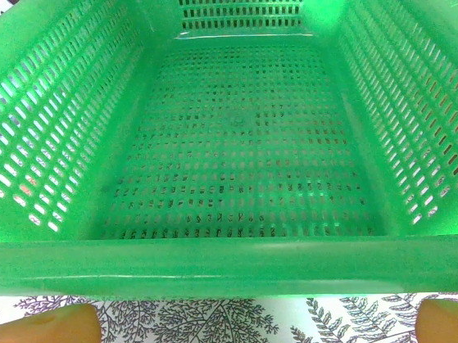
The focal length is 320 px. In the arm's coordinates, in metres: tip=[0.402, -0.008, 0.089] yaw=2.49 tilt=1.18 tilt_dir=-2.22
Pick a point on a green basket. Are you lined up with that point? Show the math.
Green basket: at (188, 147)
Spot straight below the gripper: (257, 318)
Error right in the image ~ -0.051 m
Error up in the image ~ 0.159 m
Image right, in the arm's axes = (cos(yaw), sin(yaw)) = (cos(2.49), sin(2.49)) = (-0.795, 0.606)
Image up, in the arm's axes = (-sin(yaw), cos(yaw)) = (-0.606, -0.795)
Move = error right * image right + error up * image up = -0.051 * (-0.795, 0.606) + 0.159 * (-0.606, -0.795) = (-0.056, -0.157) m
Target = tip + move = (0.402, -0.008) + (-0.056, -0.157) = (0.346, -0.165) m
Length of the move = sqrt((-0.056)**2 + (-0.157)**2) = 0.167 m
Lined up (within 0.02 m)? 0.167 >= 0.02, so no
